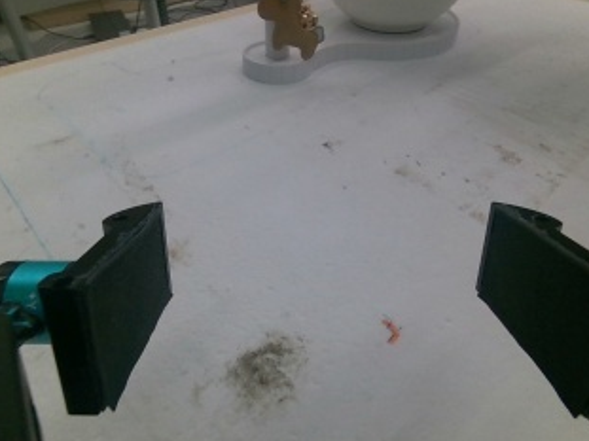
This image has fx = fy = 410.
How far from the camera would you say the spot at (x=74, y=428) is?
13.9 cm
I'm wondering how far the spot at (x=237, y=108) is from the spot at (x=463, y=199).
17.1 cm
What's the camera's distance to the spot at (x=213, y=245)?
20.5 cm
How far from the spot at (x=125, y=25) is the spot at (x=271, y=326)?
239.3 cm
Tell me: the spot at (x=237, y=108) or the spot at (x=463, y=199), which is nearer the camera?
the spot at (x=463, y=199)
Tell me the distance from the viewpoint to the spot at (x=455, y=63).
37.8 cm
